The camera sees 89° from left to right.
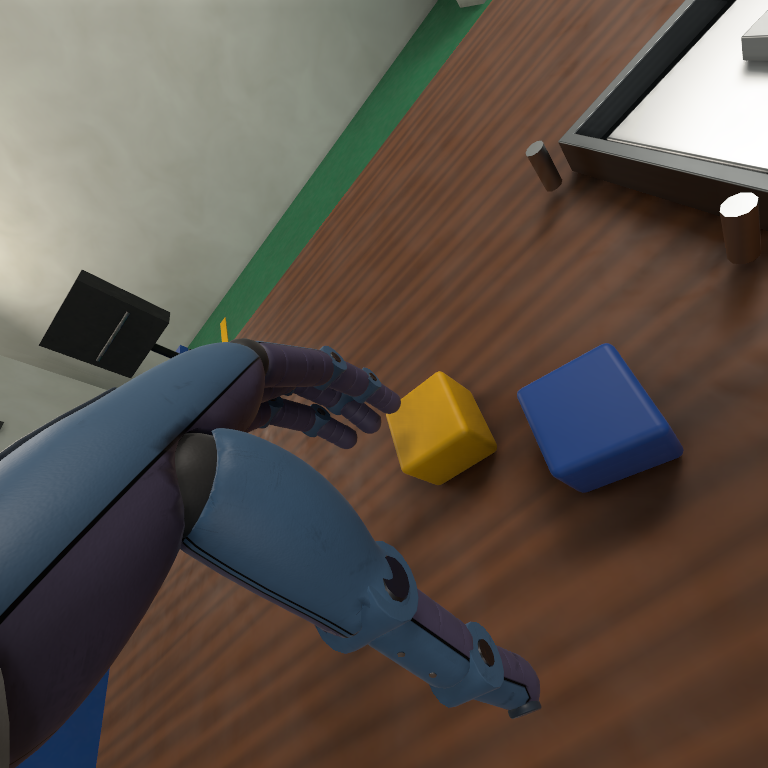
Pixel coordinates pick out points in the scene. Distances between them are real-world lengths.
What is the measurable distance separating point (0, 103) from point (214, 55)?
54.60 inches

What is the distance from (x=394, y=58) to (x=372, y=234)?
355.3cm

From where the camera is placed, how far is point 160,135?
285.9 centimetres

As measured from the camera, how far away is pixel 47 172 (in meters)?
2.77

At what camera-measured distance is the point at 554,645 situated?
0.594ft

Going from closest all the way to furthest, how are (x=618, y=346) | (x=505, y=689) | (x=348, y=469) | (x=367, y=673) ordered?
(x=505, y=689), (x=618, y=346), (x=367, y=673), (x=348, y=469)

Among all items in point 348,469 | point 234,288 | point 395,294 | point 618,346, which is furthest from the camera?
point 234,288

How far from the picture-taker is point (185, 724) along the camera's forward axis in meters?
0.34

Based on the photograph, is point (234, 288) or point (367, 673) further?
point (234, 288)

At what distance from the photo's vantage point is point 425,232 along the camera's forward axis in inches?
14.98

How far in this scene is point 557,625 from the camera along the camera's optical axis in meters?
0.18

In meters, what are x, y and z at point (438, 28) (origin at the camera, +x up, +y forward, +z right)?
(2.501, 2.729, 0.383)

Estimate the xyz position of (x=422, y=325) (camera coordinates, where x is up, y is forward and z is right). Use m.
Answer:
(0.050, 0.331, 0.033)

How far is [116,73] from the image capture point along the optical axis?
2.59m

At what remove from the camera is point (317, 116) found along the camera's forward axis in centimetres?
312.4

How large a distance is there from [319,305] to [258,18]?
132.04 inches

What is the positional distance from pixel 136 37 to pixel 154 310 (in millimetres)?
1961

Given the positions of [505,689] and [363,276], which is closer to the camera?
[505,689]

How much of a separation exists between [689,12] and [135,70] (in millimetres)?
3554

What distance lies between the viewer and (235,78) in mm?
2811

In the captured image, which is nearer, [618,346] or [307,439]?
[618,346]

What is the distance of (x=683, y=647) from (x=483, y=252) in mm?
268

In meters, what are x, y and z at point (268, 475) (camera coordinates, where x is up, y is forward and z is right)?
(-0.020, 0.084, -0.025)
